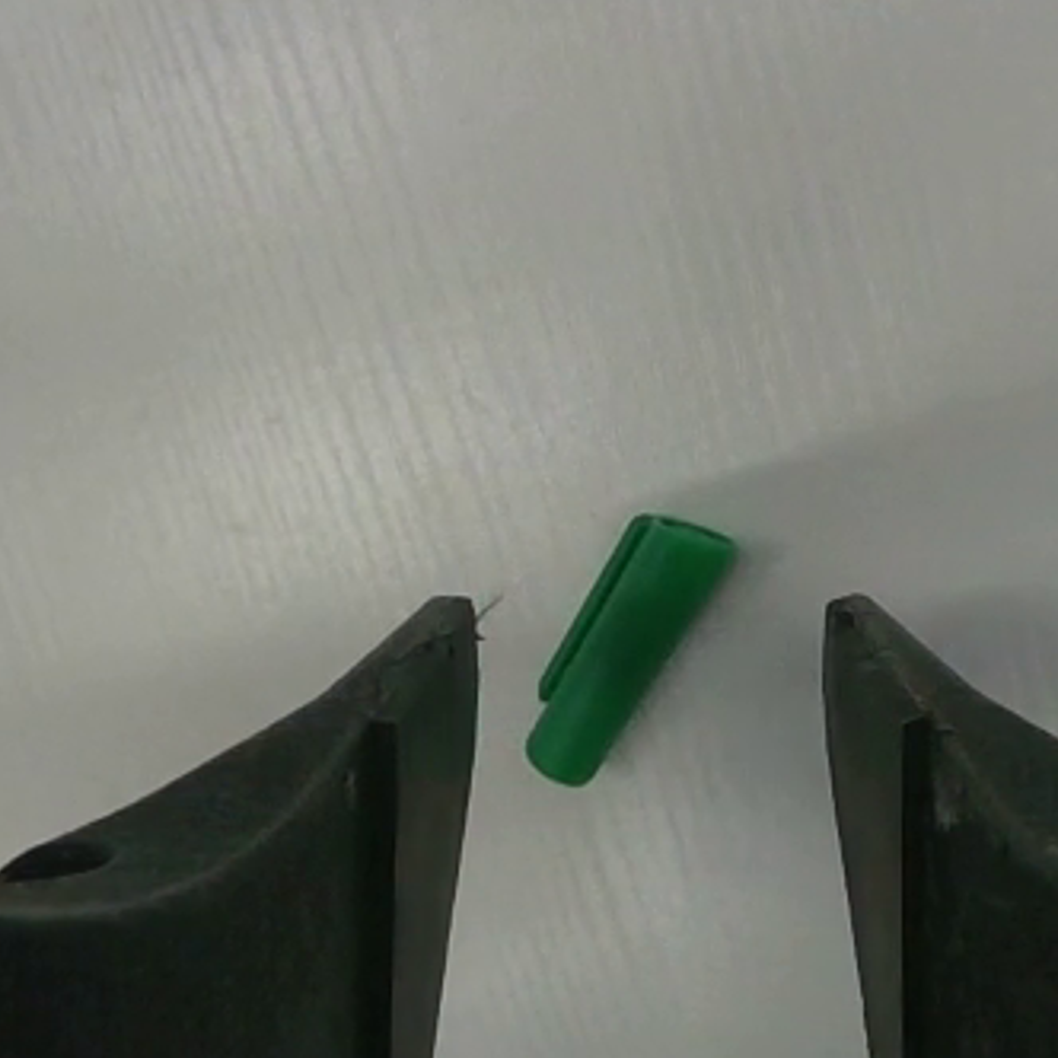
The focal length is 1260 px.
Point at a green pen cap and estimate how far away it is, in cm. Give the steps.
Pixel: (670, 562)
Endpoints: (575, 620), (660, 670)
Size in the image = sqrt((660 - 575)**2 + (670 - 620)**2) = 99 px
Real size ~ 1.4 cm
Depth = focal length * real size / size in the image = 1260 * 1.4 / 99 = 17.8 cm
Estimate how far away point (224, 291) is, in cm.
18.1
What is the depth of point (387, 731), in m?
0.102
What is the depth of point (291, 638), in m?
0.188
